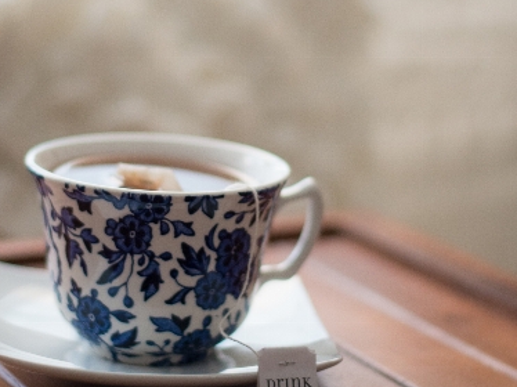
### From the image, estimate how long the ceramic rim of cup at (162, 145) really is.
98 millimetres

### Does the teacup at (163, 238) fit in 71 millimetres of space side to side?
nope

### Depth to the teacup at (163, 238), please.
551 millimetres

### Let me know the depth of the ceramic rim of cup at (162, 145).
623 millimetres

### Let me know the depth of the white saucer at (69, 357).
573 millimetres

